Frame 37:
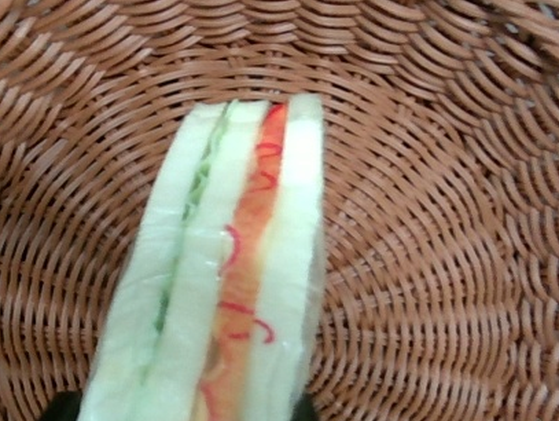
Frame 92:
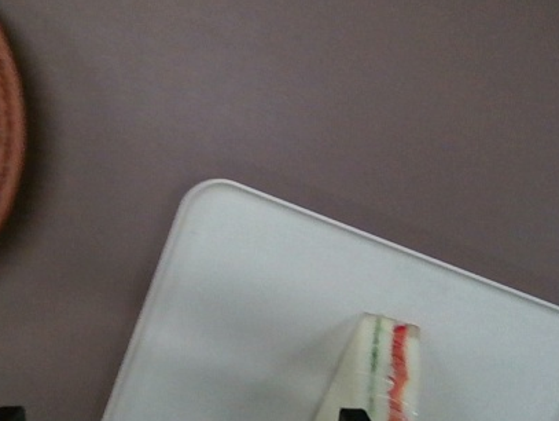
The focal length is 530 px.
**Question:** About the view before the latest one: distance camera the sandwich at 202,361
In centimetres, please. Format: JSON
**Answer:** {"estimate_cm": 13.6}

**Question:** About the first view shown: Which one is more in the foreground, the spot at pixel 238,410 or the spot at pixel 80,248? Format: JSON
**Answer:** {"estimate": "spot at pixel 238,410"}

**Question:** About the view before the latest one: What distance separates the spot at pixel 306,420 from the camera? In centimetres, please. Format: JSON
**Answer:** {"estimate_cm": 13.4}

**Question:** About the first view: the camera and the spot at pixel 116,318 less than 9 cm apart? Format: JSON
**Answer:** {"estimate": false}

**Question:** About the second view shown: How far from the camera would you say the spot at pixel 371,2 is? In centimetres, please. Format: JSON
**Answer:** {"estimate_cm": 44.0}

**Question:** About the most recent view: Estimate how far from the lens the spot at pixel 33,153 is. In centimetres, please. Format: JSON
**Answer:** {"estimate_cm": 42.5}

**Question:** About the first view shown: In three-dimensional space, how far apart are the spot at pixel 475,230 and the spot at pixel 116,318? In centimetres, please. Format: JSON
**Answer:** {"estimate_cm": 14.1}

